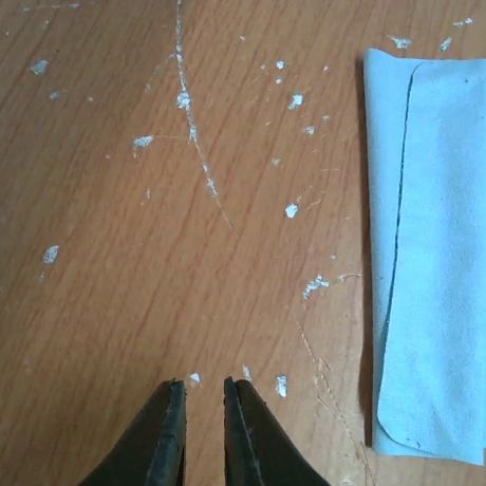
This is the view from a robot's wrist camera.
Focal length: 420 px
(1) Vertically, in the tool's frame, how far is it from the tool tip's line to the cloth at (x=454, y=173)? In centimetres, please. Use a full sentence.
Solution: The TCP, moving up or down in the tool frame to center on the cloth at (x=454, y=173), needs to go 3.7 centimeters up.
(2) If I'm looking through this camera, how far away is the cloth at (x=454, y=173)? In centimetres, please. Use a full sentence.
Solution: The depth at the cloth at (x=454, y=173) is 14.4 centimeters.
(3) What lateral correction lines the TCP up with the cloth at (x=454, y=173)? In centimetres, please. Use a full sentence.
Solution: To be in line with the cloth at (x=454, y=173), the fingertips should slide 8.8 centimeters right.
